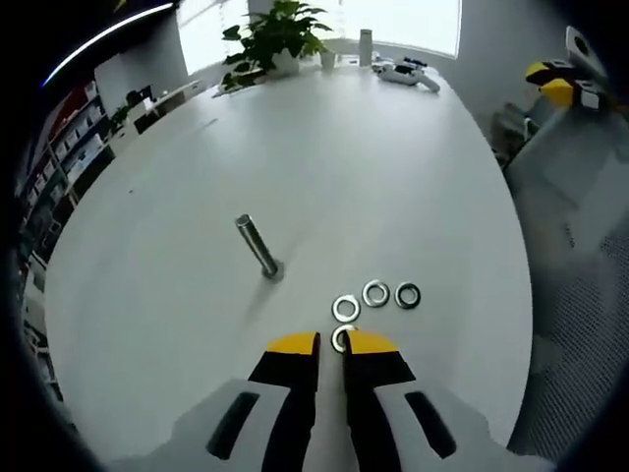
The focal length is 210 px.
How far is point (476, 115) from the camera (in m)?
1.426
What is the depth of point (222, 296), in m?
0.141
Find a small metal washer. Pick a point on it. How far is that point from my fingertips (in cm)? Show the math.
Where the fingertips would meet: pixel (322, 319), depth ≈ 12.4 cm
Small metal washer: pixel (344, 319), depth ≈ 12.8 cm
Forward = object depth - fingertip depth = 12.8 - 12.4 = 0.4 cm
Right of the fingertips ≈ 1.4 cm
Down from the fingertips ≈ 0.2 cm
Straight-line distance = sqrt(forward^2 + right^2 + down^2) = sqrt(0.4^2 + 1.4^2 + 0.2^2) = 1.5 cm
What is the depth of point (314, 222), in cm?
17.7
